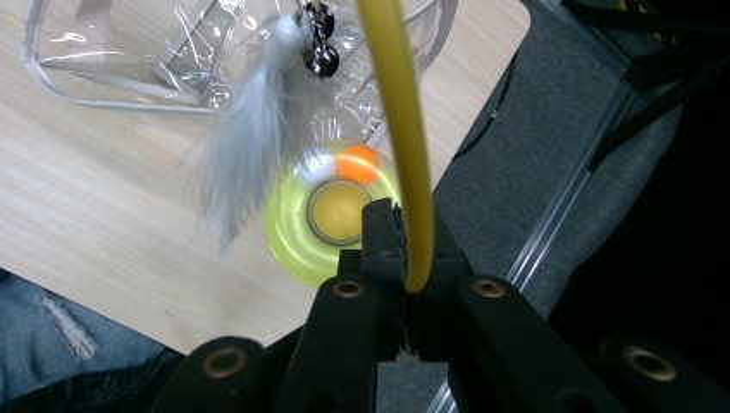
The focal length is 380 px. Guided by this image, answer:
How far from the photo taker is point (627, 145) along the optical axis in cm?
132.8

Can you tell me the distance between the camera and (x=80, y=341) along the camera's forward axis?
42.0 centimetres

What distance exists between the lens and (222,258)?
1.408ft

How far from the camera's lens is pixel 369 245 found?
9.2 centimetres

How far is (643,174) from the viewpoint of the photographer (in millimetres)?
1354

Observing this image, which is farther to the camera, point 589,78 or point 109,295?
point 589,78

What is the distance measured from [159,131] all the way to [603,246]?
141.3 centimetres

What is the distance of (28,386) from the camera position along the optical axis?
400 mm

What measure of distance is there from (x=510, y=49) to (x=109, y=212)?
1.735ft

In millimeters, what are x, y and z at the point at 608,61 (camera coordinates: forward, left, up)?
(1291, -849, 505)

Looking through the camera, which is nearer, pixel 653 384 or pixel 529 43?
pixel 653 384

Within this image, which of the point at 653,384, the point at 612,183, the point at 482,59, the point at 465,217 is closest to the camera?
the point at 653,384

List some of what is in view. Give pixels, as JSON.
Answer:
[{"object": "orange ball", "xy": [357, 160]}, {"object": "white feather", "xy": [245, 147]}, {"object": "toy", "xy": [333, 214]}, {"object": "thin yellow stick", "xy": [396, 129]}]

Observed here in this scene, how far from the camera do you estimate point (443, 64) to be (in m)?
0.480

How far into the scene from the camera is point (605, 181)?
131.7cm

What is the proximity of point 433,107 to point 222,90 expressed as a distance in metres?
0.254

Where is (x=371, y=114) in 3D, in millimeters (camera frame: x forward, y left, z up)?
(460, -8, 113)

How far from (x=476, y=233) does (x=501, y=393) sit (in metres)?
1.218
